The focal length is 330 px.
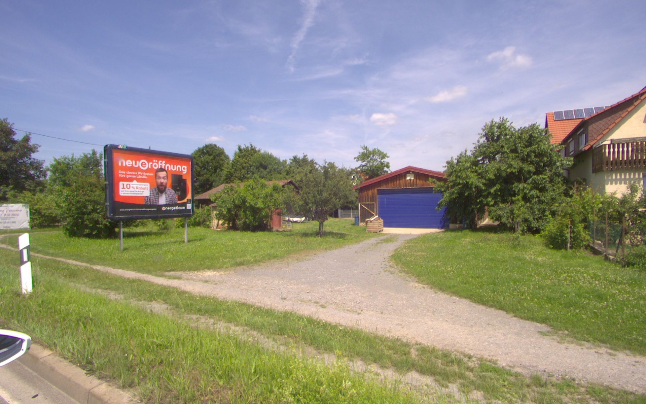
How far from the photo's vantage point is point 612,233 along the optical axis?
13.6 meters

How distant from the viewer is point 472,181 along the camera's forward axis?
1964cm

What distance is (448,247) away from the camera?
13.9 metres

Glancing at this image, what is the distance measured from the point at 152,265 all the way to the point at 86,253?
4103 mm

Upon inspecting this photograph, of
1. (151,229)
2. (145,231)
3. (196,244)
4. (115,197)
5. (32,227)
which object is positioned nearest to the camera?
(115,197)

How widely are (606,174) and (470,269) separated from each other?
11533mm

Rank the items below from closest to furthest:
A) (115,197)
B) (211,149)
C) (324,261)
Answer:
(324,261)
(115,197)
(211,149)

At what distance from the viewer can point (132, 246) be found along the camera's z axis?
1425 centimetres

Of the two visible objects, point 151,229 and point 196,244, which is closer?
point 196,244

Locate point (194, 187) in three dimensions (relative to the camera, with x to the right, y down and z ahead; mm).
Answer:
(-6228, -972, 15975)

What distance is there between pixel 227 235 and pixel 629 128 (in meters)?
21.3

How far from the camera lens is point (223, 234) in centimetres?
1957

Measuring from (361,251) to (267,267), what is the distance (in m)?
5.23

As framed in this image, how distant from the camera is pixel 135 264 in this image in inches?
417

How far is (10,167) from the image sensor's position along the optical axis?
26.6m

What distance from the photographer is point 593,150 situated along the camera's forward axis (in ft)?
57.3

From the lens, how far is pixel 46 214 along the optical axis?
2480cm

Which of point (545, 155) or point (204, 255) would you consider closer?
point (204, 255)

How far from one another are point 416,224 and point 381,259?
1603cm

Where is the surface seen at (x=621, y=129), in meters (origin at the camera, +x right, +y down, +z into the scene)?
(14.78, -3.77, 16.36)

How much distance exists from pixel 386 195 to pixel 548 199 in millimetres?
12591

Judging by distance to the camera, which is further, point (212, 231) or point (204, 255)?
point (212, 231)

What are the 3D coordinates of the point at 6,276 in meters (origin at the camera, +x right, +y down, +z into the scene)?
(-5.70, 1.19, 5.95)
